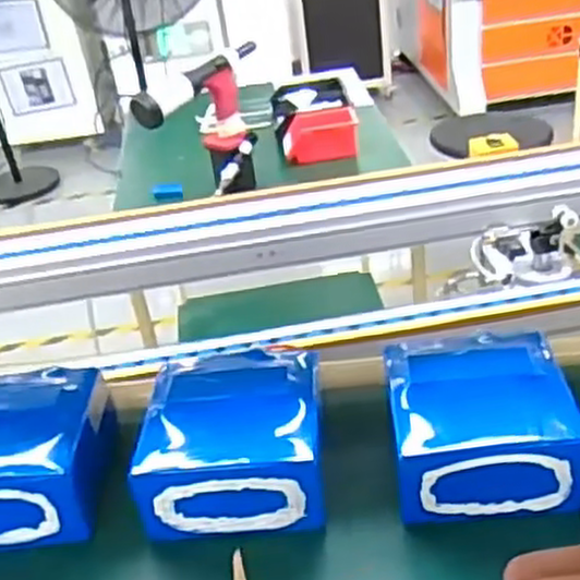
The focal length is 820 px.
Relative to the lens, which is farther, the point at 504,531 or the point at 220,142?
the point at 220,142

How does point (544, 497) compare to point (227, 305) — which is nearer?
point (544, 497)

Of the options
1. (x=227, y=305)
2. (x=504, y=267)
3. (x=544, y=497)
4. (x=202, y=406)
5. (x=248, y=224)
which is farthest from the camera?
(x=227, y=305)

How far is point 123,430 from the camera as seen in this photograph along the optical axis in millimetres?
747

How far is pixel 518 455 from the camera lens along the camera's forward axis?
1.907 feet

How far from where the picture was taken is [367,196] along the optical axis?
1.495 meters

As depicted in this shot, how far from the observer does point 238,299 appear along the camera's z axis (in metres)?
2.254

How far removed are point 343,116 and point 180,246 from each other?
15.82 inches

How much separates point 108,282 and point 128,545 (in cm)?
102.3

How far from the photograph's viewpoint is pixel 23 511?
2.068ft

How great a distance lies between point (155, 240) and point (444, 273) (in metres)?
1.023

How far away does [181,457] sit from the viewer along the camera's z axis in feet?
2.034

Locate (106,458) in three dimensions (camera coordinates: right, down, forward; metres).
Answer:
(-0.157, 0.144, 0.704)

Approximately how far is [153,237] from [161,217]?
0.043m

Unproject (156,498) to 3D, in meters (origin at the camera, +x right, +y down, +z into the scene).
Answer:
(-0.100, 0.156, 0.611)

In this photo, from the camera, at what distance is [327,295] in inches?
89.54

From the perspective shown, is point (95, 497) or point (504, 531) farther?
point (95, 497)

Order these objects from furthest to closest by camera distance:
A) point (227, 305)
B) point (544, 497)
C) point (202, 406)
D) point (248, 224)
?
1. point (227, 305)
2. point (248, 224)
3. point (202, 406)
4. point (544, 497)

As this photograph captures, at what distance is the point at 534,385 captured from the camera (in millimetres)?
611

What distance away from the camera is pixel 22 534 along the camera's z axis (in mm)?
643

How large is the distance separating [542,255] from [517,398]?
2.404ft

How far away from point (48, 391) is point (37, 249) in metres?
0.887

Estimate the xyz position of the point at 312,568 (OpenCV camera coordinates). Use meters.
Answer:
(0.017, 0.211, 0.605)
